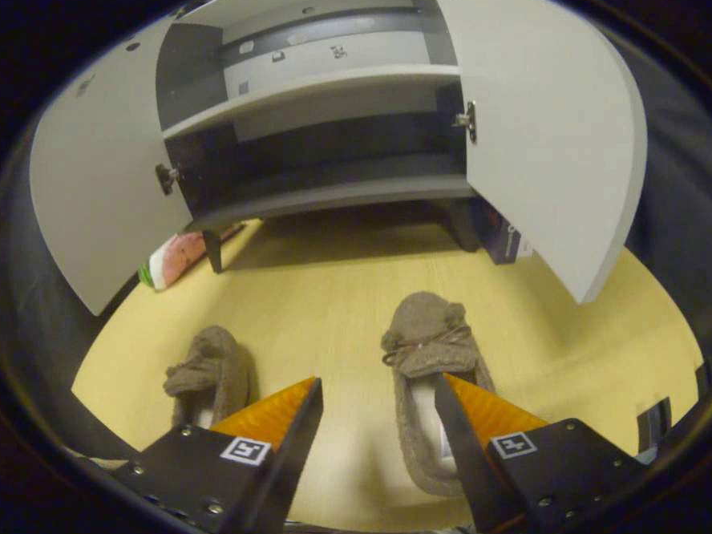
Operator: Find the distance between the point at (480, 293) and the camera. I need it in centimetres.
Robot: 30.5 centimetres.
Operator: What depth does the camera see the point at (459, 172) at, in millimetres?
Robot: 368 millimetres.
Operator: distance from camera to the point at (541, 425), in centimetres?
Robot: 6.7 centimetres.
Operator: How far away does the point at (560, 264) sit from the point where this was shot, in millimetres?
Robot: 143 millimetres.
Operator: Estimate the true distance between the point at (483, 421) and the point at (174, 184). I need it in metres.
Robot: 0.487 metres.
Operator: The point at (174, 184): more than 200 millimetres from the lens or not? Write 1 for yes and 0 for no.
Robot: 1
